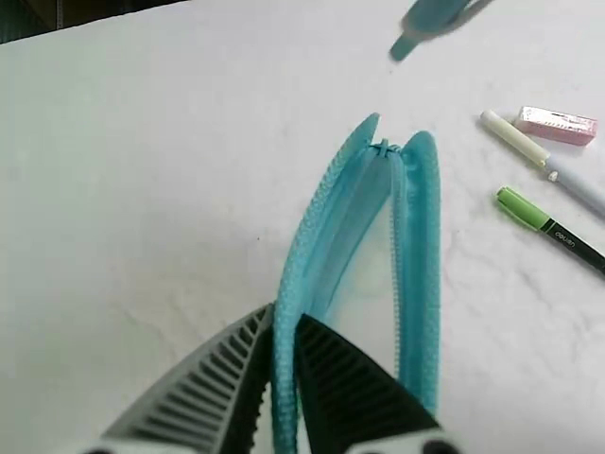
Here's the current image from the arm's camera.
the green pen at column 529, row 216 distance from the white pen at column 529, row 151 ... 6.1 cm
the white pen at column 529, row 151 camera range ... 35.2 cm
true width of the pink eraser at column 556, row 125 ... 2.4 cm
